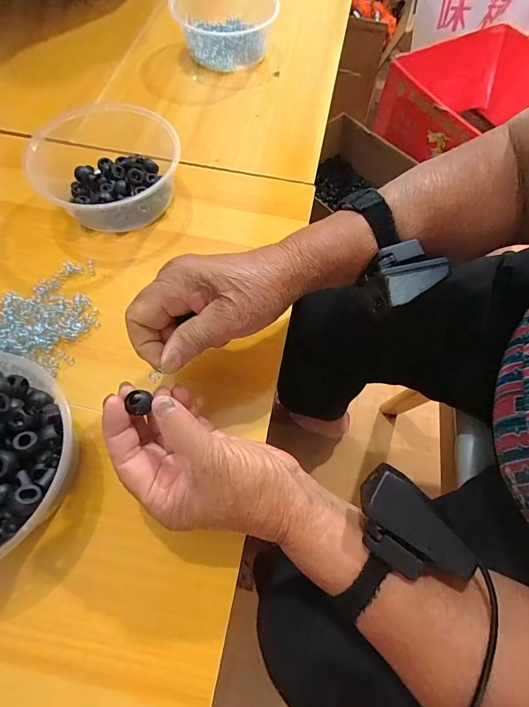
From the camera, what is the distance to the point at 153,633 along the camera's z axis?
0.793 ft

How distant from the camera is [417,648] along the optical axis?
19.9 cm

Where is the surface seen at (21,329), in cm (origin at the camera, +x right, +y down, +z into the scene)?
(-21.3, -2.1, 32.2)

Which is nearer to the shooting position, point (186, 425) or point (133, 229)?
point (186, 425)

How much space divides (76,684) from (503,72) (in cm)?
134.0

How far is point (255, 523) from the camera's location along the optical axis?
21.7 centimetres

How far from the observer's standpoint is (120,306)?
0.344 meters

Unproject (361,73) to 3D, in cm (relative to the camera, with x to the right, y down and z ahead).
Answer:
(28.6, -82.2, 103.2)

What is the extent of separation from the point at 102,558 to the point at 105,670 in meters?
0.064

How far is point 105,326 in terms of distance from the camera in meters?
0.335

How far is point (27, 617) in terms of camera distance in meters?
0.248

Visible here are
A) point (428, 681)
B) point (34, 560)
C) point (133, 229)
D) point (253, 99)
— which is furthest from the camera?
point (253, 99)

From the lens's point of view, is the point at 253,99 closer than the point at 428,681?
No

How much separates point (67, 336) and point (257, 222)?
0.718 feet

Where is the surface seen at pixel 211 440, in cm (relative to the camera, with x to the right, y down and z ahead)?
(-3.2, 5.3, 21.9)

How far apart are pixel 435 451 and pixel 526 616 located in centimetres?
61.3

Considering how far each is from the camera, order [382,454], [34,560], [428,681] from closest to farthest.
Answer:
1. [428,681]
2. [34,560]
3. [382,454]

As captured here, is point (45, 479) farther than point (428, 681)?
Yes

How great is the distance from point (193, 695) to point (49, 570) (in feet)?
0.418

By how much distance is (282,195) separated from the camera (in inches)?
15.73

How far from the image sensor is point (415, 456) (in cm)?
77.3

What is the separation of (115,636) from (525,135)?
0.436 m

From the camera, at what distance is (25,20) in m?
0.549
